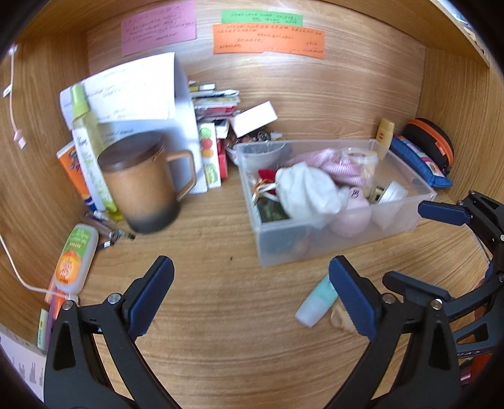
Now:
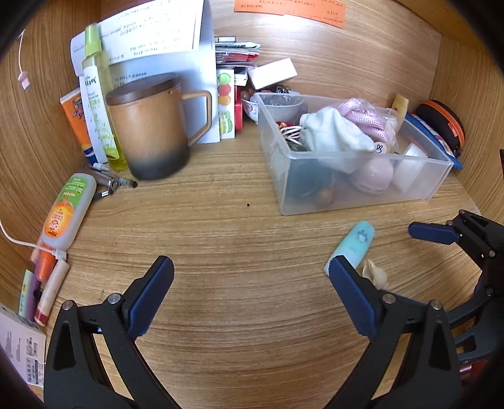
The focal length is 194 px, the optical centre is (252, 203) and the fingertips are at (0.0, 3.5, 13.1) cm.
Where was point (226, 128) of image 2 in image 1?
[212, 178]
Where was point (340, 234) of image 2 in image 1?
[314, 281]
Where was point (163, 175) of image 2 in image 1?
[157, 228]
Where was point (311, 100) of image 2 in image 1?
[292, 144]
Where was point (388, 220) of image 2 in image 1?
[365, 260]
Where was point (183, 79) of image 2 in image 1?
[167, 137]
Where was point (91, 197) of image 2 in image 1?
[95, 247]
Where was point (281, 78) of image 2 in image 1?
[261, 124]
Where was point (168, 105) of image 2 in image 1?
[154, 170]
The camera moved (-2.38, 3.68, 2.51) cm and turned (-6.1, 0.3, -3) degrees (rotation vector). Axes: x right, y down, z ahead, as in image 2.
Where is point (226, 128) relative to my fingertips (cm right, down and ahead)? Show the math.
In image 1: (212, 178)
Lens distortion: too large to triangulate
Depth: about 27.6 cm
Right of the camera: about -4.0 cm
Down from the camera: about -11.4 cm
From the fingertips = (right, down, depth) - fingertips = (-4.0, -11.4, 27.6) - (0.0, 3.5, 13.1) = (-4.0, -14.9, 14.5) cm
Would the fingertips close on that exact spot? no
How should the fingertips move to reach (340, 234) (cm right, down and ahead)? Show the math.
In image 1: (314, 281)
Lens distortion: small
Corrected for the turn = (314, 281) rotated by (6.1, -0.3, 3) degrees = (307, 261)
Shift in x = 307 - 340 = -33 px
Pixels from centre = 307 - 252 = 55 px
Depth = (focal length * move right - pixels from centre * move ahead) / shift = (194 * (-2.38) - 55 * 2.51) / (-33) = (-461.72 - 138.05) / (-33) = -599.77 / (-33) = 18.2 cm
Right of the camera: about 9.0 cm
Down from the camera: about 3.2 cm
From the fingertips = (right, down, depth) - fingertips = (9.0, 3.2, 18.2) - (0.0, 3.5, 13.1) = (9.0, -0.3, 5.1) cm
Would the fingertips close on that exact spot? no
